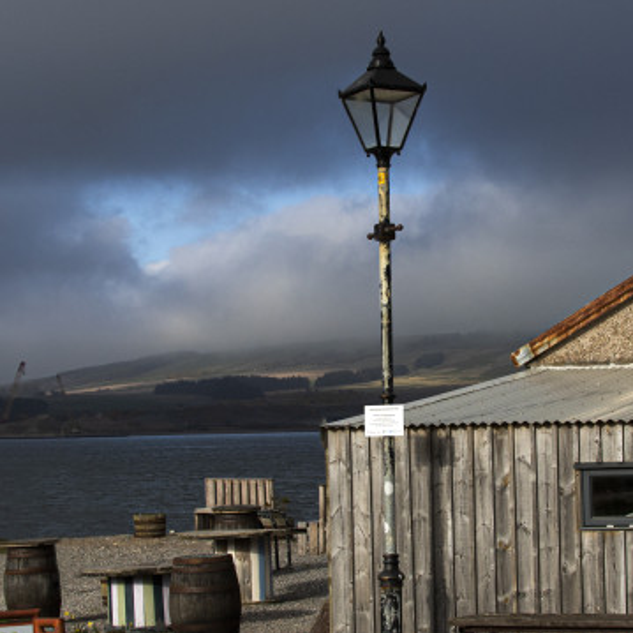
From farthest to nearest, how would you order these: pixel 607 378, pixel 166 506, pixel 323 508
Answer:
1. pixel 166 506
2. pixel 323 508
3. pixel 607 378

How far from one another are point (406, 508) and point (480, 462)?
0.79 metres

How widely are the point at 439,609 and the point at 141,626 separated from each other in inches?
279

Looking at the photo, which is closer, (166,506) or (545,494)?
(545,494)

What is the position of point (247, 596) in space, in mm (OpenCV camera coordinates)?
(-1036, 4254, 21907)

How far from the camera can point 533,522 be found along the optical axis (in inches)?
496

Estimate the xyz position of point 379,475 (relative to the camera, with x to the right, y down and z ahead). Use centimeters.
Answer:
(57, 143, 1295)

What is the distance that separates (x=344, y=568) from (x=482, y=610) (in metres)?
1.30

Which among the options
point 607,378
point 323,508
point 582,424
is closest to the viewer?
point 582,424

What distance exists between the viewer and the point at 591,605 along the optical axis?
1243cm

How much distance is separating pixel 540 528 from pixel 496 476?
1.95 feet

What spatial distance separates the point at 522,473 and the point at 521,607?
1.17 m

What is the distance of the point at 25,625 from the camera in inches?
625

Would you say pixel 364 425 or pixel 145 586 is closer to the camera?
pixel 364 425

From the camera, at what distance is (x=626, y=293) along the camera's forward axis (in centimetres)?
1726

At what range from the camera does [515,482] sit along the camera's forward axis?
1269 cm

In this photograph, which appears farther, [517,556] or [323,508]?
[323,508]

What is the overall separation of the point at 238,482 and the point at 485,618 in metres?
21.7

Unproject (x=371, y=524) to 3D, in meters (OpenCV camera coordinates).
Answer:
(0.50, 1.88, 12.96)

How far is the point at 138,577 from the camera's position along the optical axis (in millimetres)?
18583

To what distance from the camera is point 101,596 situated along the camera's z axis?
77.2 ft

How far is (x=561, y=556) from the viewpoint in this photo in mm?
12542

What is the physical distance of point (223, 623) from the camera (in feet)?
55.3
